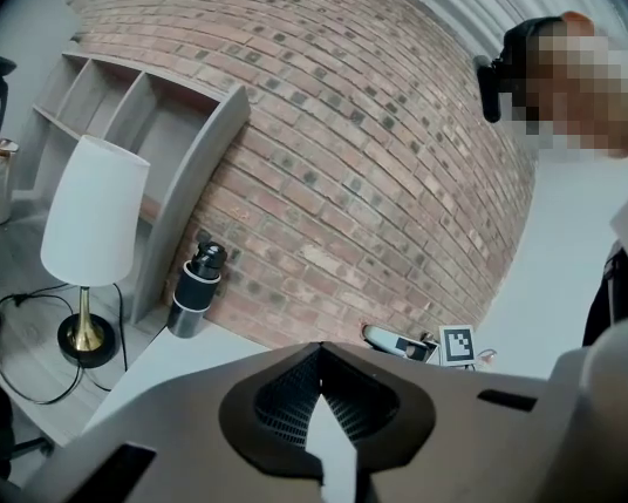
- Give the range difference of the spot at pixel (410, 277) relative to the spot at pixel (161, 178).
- My estimate is 8.1 in.
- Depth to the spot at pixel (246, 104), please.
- It's roughly 13.1 in from the lens.
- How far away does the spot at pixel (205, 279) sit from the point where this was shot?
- The spot at pixel (205, 279) sits about 13.8 in away.
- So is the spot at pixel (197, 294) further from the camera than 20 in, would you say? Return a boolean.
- False
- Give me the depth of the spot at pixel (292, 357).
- I'd say 3.4 in.
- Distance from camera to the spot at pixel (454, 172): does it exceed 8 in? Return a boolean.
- True
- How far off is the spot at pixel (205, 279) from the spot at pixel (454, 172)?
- Approximately 33.4 in.
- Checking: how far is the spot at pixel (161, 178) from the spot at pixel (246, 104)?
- Approximately 11.2 in.
